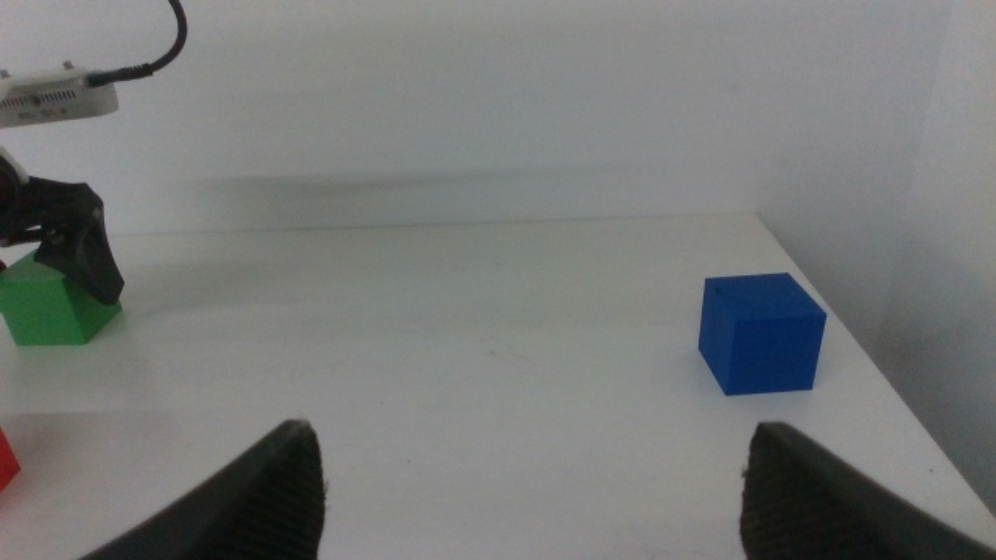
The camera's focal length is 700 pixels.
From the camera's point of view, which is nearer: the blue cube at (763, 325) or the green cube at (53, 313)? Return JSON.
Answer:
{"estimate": "blue cube"}
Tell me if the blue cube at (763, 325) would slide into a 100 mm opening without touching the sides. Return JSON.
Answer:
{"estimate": true}
